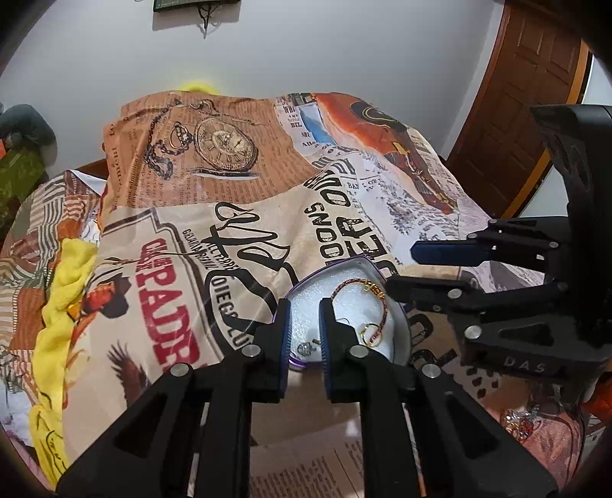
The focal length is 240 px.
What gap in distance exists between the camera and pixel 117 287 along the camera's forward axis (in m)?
0.149

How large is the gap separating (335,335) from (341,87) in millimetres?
1460

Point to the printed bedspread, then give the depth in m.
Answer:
(214,238), 0.256 m

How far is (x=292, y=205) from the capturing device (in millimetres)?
314

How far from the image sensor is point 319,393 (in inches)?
5.91

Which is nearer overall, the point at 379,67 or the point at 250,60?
the point at 250,60

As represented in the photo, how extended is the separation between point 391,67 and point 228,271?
1591mm

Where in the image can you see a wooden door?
(528, 95)

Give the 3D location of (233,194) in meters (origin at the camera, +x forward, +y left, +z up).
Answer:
(0.352, 0.115, 0.083)

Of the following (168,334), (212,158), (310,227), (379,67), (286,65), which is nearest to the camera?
(168,334)

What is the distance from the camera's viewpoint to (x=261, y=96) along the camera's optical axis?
3.478ft

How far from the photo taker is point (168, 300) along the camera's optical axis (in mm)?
158

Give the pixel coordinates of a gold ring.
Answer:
(369,332)

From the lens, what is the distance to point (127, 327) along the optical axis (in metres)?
0.131

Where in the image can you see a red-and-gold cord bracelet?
(383, 307)

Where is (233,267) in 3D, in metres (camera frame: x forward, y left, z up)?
(0.203, 0.066, -0.019)

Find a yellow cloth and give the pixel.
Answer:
(65, 291)

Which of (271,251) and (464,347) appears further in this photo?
(271,251)

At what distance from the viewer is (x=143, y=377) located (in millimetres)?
116

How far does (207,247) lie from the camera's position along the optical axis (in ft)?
0.788

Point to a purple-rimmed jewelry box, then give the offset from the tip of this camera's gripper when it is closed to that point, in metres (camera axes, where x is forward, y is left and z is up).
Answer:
(402, 323), offset (0.031, -0.073, -0.023)

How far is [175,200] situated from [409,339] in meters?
0.339

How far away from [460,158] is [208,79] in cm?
201.5
